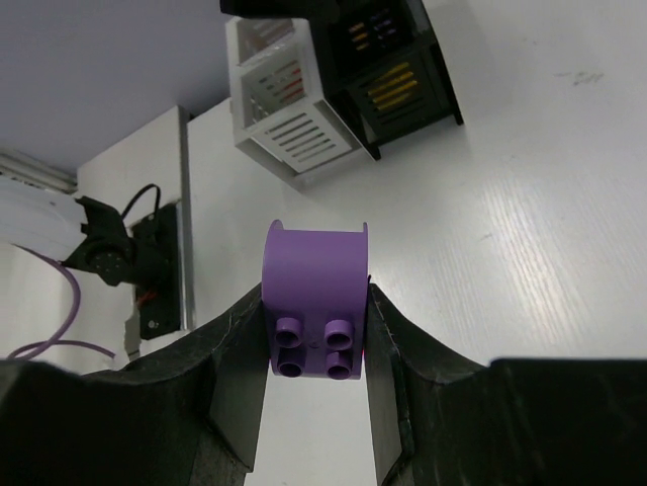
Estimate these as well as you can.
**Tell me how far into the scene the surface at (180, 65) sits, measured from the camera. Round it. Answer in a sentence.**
It's about 63 centimeters away.

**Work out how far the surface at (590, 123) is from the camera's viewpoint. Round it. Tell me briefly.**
38 centimeters from the camera.

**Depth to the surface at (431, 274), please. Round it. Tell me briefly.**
Roughly 41 centimeters.

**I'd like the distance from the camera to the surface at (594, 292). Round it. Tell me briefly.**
About 34 centimeters.

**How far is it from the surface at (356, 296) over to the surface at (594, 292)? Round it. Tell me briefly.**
Looks like 31 centimeters.

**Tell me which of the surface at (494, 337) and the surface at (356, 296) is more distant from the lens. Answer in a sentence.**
It would be the surface at (494, 337).

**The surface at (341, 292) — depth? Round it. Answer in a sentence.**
That's 12 centimeters.

